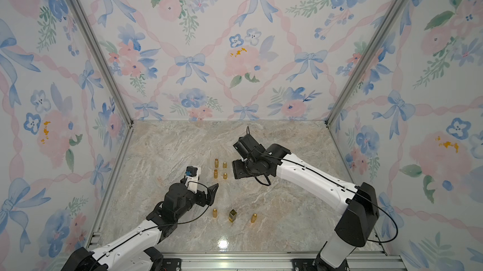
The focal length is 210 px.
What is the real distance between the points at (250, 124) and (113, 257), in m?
0.947
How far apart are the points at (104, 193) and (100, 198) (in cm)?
3.2
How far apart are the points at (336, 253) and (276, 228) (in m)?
0.285
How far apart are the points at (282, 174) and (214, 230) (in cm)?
44.6
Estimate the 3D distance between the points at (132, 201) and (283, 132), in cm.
85.8
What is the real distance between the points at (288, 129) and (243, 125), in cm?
25.6
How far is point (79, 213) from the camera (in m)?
0.824
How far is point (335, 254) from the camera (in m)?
0.596
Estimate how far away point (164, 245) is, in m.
0.814
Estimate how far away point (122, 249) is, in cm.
48.9
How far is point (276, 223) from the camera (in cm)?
86.8
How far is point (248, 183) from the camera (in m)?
0.979
